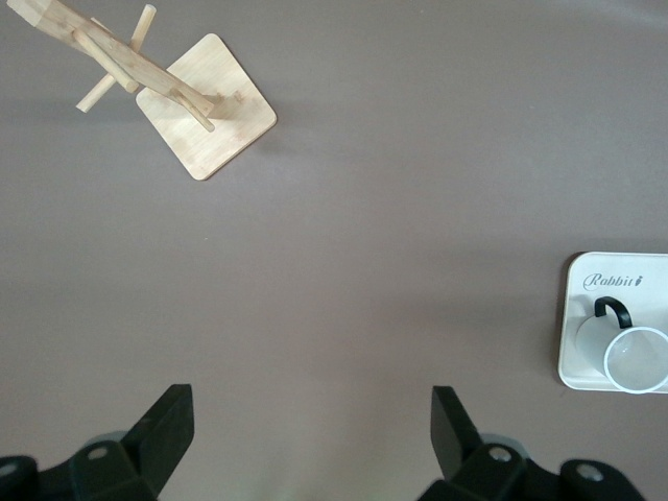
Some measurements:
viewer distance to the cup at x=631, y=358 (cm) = 60.9
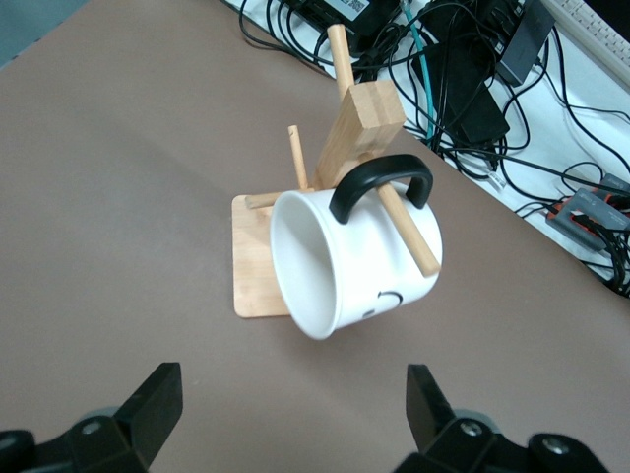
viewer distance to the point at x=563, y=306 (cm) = 57.0
